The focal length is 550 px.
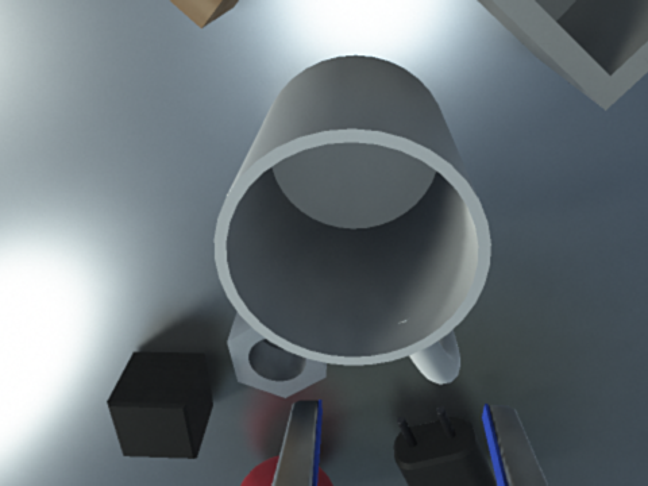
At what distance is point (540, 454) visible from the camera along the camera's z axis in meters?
0.28

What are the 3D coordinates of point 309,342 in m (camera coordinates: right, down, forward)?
(-0.004, 0.028, 0.153)

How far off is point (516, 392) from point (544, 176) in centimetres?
11.1

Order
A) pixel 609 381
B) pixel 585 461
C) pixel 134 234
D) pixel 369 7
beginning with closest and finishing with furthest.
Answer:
pixel 369 7 → pixel 134 234 → pixel 609 381 → pixel 585 461

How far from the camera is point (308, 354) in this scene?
0.15 metres

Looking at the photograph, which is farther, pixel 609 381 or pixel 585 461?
pixel 585 461

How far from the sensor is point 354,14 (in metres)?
0.18

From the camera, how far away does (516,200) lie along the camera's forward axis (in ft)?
0.69

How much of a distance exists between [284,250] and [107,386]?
0.486 ft

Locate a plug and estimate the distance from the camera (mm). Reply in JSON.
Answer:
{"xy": [442, 454], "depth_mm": 251}

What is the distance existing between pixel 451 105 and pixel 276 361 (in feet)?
0.44

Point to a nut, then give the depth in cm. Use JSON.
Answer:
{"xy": [269, 363], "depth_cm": 24.3}

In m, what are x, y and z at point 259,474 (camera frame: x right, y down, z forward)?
(-0.031, 0.112, 0.264)

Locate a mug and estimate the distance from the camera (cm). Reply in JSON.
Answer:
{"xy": [355, 222], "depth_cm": 21.3}

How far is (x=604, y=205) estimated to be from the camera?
208 millimetres

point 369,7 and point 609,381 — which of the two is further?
point 609,381

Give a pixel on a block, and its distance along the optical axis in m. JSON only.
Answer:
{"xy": [162, 405], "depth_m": 0.229}

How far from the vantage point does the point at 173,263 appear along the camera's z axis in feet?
0.76

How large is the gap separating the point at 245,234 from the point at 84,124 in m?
0.09

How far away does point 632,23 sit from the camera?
0.13 m

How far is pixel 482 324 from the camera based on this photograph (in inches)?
9.43
